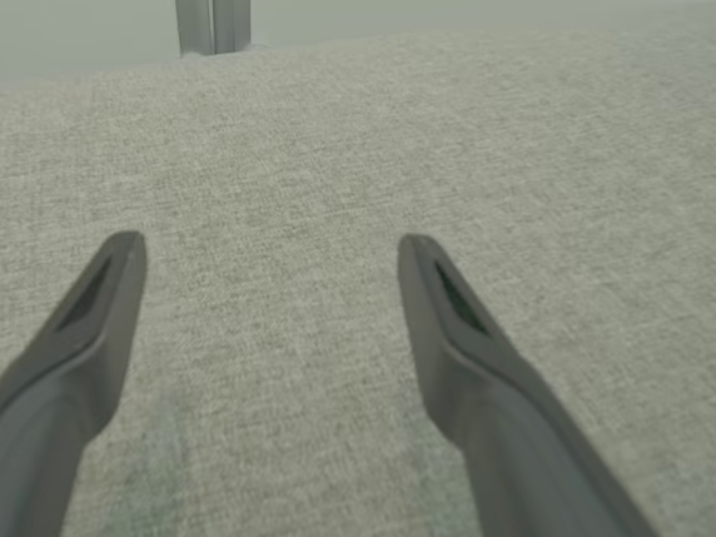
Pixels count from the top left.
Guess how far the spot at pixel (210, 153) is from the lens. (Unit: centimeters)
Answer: That's 19.1 centimeters.
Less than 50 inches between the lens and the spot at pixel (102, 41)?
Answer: yes
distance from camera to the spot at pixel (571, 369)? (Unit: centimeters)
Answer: I'd say 13.7 centimeters.
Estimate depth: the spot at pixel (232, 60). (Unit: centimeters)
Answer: About 25.8 centimeters from the camera.
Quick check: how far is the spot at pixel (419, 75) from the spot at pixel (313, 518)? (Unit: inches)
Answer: About 7.5 inches, straight-line.
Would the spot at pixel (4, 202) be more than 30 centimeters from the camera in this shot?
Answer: no
